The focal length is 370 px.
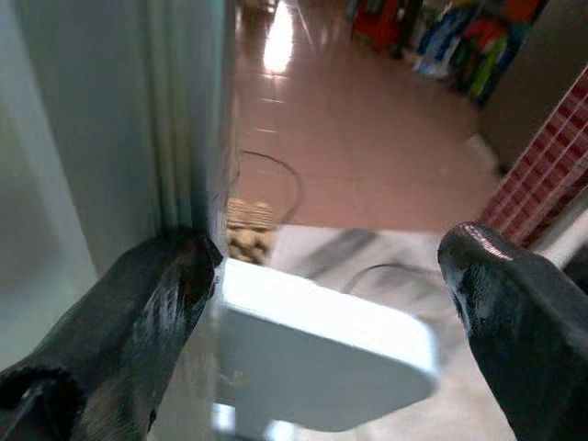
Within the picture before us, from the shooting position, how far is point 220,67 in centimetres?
7.5

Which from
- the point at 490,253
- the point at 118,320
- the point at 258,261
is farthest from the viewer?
the point at 258,261

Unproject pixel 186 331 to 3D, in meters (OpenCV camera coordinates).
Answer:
(-0.025, 0.027, 0.087)

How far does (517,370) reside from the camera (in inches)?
2.76

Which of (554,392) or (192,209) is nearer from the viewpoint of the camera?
(554,392)

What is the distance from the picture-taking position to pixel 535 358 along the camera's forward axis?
65 mm

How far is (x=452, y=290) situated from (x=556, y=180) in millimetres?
1000

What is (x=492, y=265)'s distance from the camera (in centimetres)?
7.7

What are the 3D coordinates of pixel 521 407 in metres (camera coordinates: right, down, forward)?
(0.044, 0.037, 0.070)

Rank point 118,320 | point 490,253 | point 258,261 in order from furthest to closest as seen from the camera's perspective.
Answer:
point 258,261
point 490,253
point 118,320

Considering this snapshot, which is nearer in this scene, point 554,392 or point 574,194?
point 554,392

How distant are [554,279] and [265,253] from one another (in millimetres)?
731

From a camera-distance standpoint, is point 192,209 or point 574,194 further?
point 574,194

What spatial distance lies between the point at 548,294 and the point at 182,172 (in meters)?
0.077

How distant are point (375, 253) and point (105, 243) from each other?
41.48 inches

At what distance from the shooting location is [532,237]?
3.173 ft

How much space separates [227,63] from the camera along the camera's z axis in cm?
7.7

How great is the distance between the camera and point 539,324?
0.206 feet

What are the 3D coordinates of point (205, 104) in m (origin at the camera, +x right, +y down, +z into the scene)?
(-0.018, -0.023, 0.076)

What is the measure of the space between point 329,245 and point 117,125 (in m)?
1.037

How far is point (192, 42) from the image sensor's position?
0.225ft

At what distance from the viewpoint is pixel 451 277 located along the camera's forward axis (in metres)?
0.096

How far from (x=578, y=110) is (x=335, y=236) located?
0.674m
